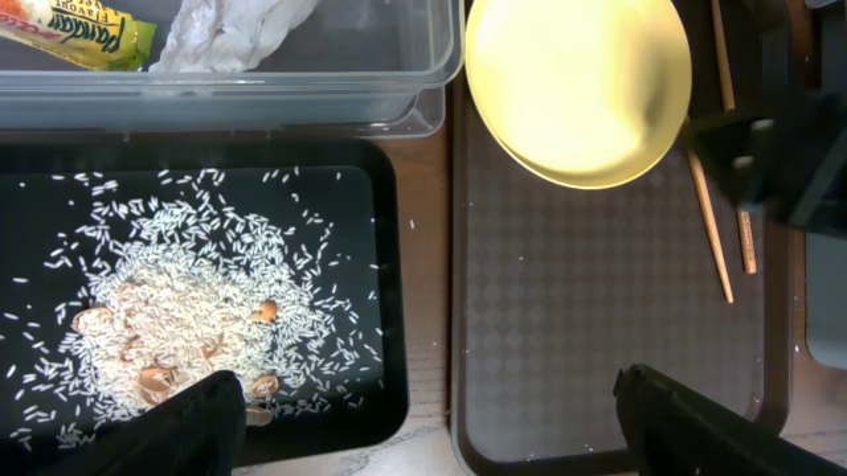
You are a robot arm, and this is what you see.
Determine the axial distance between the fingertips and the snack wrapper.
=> 7.9 inches
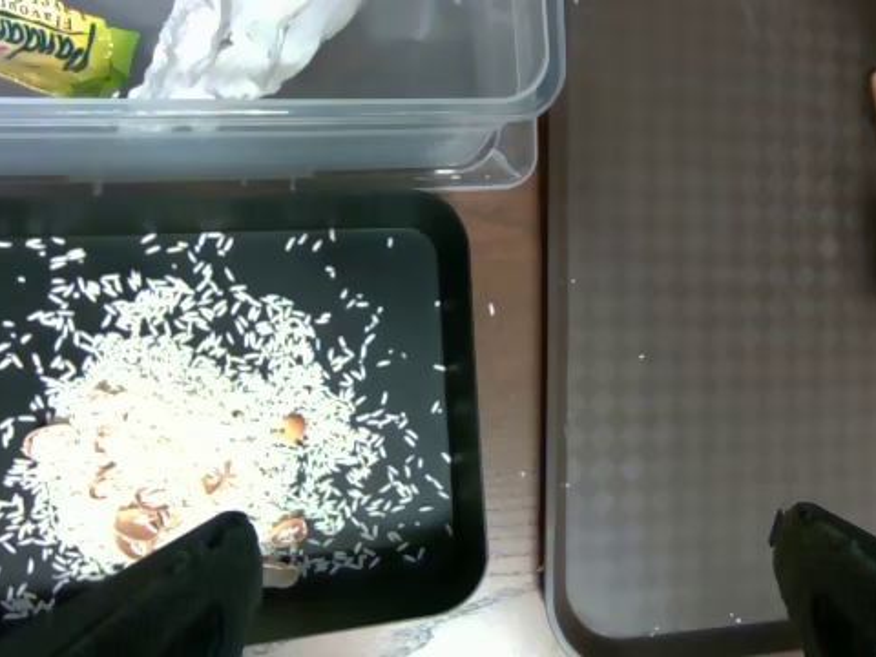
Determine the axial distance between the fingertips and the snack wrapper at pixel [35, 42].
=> 7.9 inches
